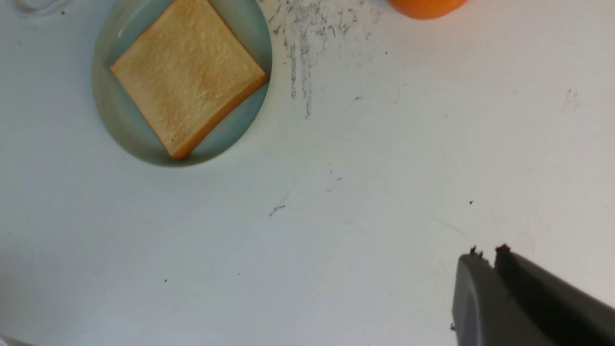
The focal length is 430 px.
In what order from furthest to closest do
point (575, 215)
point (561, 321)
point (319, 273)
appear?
point (319, 273)
point (575, 215)
point (561, 321)

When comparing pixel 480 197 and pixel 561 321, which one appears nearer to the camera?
pixel 561 321

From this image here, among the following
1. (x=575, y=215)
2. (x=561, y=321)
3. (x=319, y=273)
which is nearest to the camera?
(x=561, y=321)

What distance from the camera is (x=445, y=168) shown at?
35.6 centimetres

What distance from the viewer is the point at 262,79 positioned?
38.0 cm

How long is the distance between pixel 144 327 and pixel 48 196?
173mm

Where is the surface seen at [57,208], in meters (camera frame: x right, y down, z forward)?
(-0.268, 0.028, 0.454)

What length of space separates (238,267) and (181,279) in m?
0.06

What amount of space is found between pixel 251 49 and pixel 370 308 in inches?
9.89

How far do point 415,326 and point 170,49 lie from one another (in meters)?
0.32

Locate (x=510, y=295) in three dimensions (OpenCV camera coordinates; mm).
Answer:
(40, 24, 90)

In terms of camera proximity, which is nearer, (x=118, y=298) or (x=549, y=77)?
(x=549, y=77)

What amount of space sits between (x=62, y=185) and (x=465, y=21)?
41.8cm

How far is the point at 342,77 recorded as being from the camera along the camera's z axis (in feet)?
1.25

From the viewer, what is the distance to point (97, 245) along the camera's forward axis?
439 millimetres

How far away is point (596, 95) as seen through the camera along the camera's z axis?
0.33 meters

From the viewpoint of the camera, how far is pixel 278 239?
1.281 ft

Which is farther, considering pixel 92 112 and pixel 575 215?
pixel 92 112

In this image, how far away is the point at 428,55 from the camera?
362 mm

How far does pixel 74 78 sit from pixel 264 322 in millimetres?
317

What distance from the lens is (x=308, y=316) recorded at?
14.98 inches

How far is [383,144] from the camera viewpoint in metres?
0.37

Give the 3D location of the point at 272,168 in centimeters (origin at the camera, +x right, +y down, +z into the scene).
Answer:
(-4.1, -1.1, 39.5)
